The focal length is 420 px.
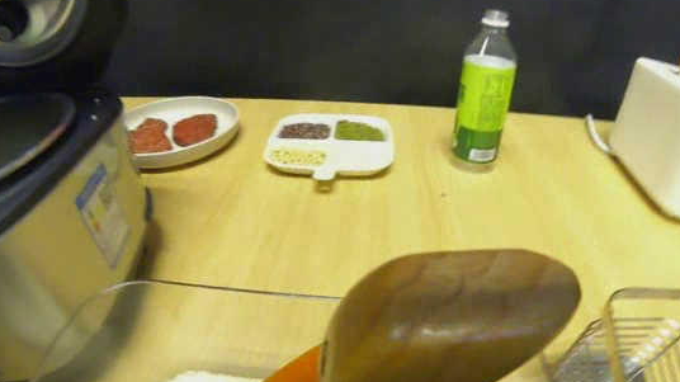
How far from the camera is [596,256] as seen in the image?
0.31m

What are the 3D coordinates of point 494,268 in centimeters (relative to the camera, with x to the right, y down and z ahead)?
(3.0, 1.8, 7.5)

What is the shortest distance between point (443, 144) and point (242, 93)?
0.39 m

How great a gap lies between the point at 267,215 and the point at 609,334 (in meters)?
0.32

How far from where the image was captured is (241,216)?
0.39 m

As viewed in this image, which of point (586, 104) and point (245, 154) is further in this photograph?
point (586, 104)

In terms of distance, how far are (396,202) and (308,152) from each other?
13.8cm

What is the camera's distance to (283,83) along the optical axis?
0.68 meters

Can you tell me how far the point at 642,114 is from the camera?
1.301 ft

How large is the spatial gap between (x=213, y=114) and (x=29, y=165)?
16.59 inches

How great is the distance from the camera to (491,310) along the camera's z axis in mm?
67

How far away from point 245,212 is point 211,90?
1.350 feet

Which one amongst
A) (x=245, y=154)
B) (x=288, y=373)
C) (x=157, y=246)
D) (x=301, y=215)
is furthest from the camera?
(x=245, y=154)

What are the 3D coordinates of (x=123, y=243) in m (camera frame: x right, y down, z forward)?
(-0.151, 0.043, 0.251)

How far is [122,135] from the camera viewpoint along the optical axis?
25.8 cm

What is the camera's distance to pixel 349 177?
45.3 cm

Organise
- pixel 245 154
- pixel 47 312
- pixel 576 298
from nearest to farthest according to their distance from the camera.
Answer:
1. pixel 576 298
2. pixel 47 312
3. pixel 245 154

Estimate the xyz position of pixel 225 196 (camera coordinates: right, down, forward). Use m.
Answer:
(-0.124, 0.007, 0.422)

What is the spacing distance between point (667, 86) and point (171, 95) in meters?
0.81

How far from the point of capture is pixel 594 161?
1.536 ft

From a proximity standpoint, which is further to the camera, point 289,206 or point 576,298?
point 289,206

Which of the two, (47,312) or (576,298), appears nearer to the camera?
(576,298)

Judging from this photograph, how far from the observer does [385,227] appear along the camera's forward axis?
0.37m
